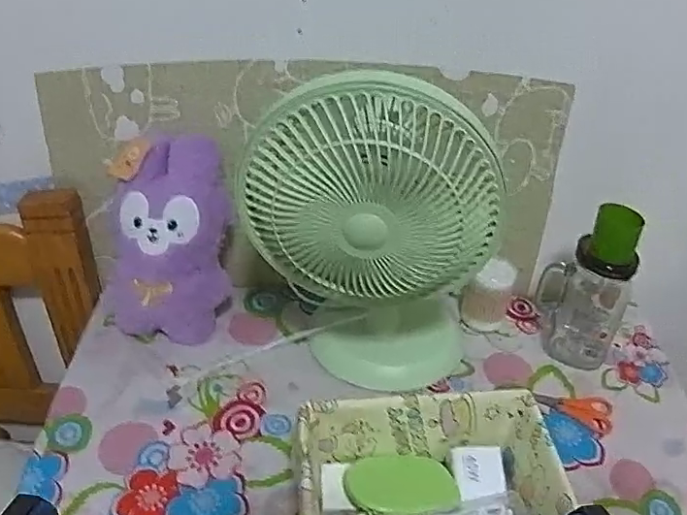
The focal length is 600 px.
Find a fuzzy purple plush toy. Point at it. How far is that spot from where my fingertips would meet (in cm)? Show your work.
Where the fingertips would meet: pixel (304, 485), depth ≈ 13.1 cm
Fuzzy purple plush toy: pixel (171, 284), depth ≈ 62.1 cm
Ahead = object depth - fingertip depth = 62.1 - 13.1 = 49.0 cm
Right of the fingertips ≈ -14.1 cm
Down from the fingertips ≈ -8.3 cm
Distance = √(ahead² + right² + down²) = √(49.0² + (-14.1)² + (-8.3)²) = 51.7 cm
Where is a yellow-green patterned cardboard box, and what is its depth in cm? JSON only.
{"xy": [381, 424], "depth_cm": 48.0}
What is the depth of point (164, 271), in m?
0.614
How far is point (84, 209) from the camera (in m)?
0.682
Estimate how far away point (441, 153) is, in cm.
40.4
